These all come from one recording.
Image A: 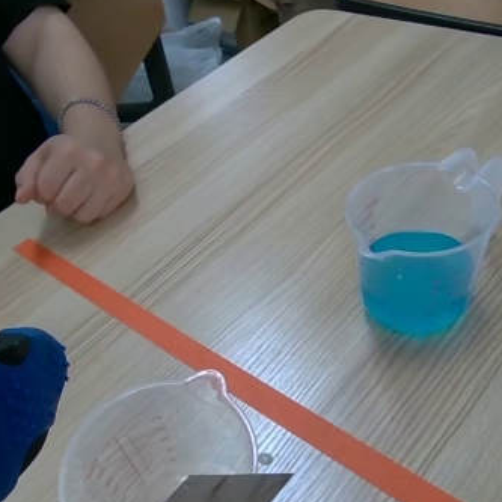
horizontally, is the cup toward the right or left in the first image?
right
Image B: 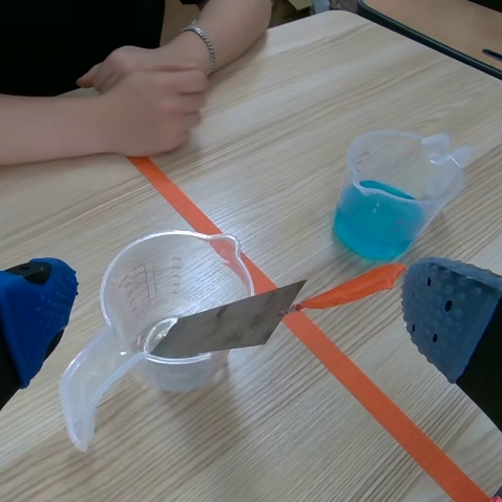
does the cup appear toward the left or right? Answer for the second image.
right
